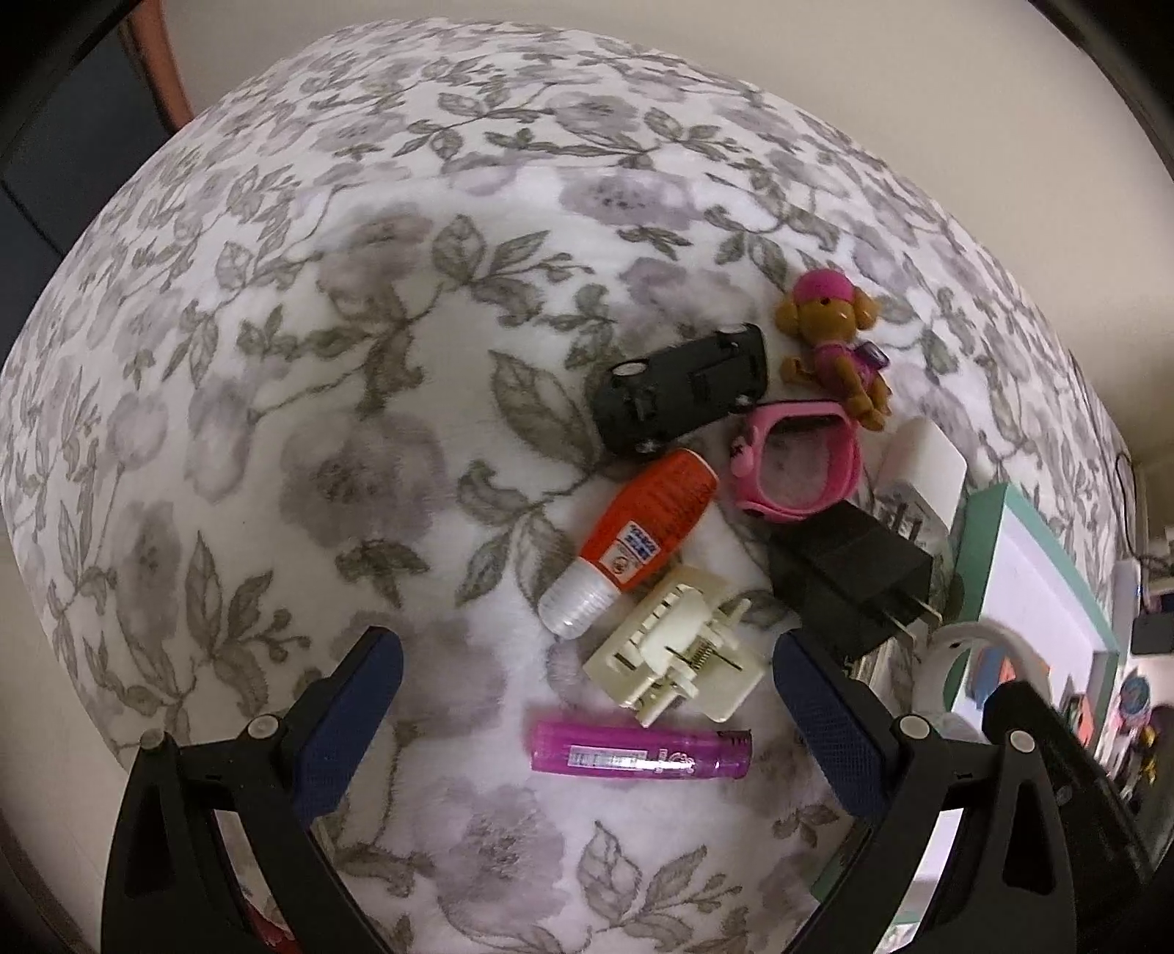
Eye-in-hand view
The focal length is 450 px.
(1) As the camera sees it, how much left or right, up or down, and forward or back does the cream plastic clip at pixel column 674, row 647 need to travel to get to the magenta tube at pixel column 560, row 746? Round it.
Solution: Left: 3 centimetres, down: 4 centimetres, forward: 2 centimetres
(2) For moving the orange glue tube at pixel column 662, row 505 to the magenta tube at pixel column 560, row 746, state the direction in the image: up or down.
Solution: Down
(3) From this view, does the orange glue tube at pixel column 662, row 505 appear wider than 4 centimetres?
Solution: Nope
